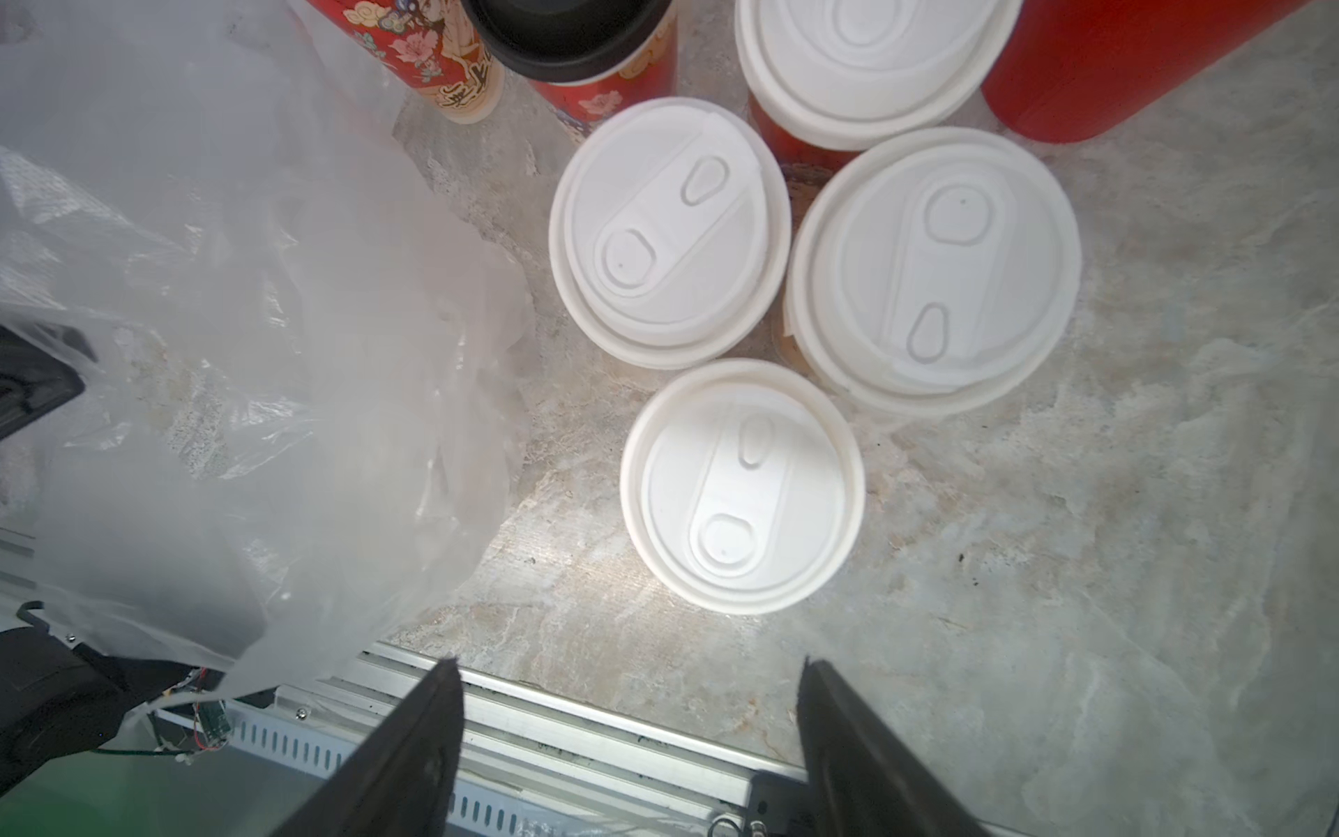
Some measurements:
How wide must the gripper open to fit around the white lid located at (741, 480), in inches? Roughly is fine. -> ~3 in
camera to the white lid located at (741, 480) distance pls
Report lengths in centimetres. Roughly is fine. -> ~16 cm
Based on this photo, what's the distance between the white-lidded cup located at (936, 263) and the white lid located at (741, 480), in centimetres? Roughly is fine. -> ~9 cm
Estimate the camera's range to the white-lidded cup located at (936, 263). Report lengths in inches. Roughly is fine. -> ~6 in
